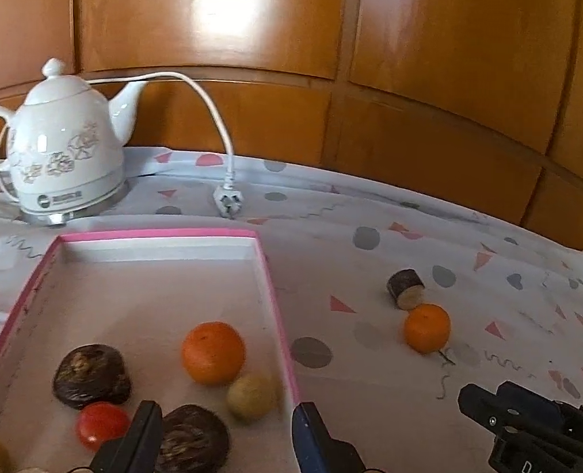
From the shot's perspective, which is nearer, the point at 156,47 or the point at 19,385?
the point at 19,385

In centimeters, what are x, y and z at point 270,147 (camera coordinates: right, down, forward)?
(-2.7, -13.2, 51.0)

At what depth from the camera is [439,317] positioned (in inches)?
10.46

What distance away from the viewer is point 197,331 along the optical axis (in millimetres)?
195

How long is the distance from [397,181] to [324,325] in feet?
1.11

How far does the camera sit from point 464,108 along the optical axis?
18.56 inches

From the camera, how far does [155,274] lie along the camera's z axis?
0.930ft

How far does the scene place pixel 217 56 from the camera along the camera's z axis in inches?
17.34

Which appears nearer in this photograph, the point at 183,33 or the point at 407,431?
the point at 407,431

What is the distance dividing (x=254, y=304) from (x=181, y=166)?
0.28 m

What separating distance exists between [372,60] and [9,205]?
0.54m

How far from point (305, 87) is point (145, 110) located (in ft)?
0.75

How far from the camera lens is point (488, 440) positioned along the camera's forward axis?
201 mm

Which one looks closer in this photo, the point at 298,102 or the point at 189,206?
the point at 189,206

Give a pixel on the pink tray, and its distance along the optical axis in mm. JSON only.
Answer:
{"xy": [228, 289], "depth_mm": 282}

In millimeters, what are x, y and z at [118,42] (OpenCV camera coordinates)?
(-226, -300, 417)

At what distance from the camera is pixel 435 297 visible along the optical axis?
0.34 m

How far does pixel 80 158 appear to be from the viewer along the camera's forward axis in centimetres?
33.4
